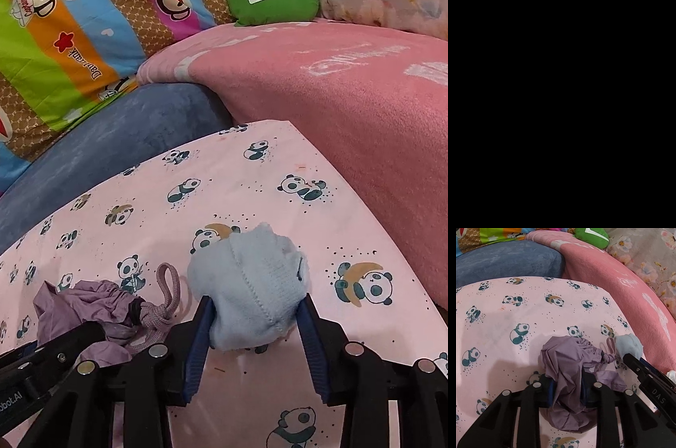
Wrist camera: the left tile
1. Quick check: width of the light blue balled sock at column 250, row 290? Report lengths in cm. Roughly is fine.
5
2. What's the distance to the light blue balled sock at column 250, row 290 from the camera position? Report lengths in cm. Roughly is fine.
11
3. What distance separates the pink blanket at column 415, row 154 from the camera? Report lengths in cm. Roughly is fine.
19
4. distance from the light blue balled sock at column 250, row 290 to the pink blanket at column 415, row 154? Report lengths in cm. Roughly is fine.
20
